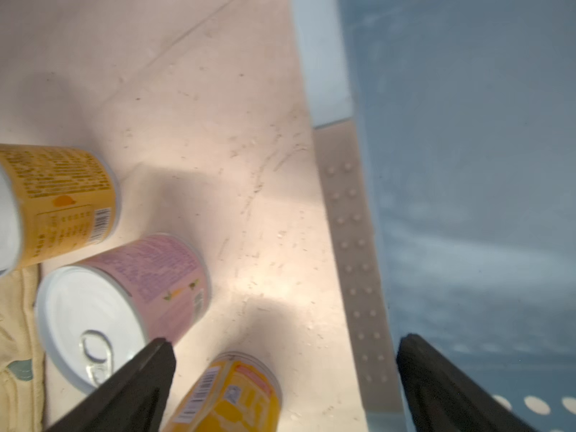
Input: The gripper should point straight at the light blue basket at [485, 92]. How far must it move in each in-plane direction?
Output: 99mm to the right / 83mm up
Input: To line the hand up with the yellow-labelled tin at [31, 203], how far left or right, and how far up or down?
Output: 145mm to the left / 30mm up
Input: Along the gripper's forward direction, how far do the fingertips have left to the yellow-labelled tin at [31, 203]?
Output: 62mm
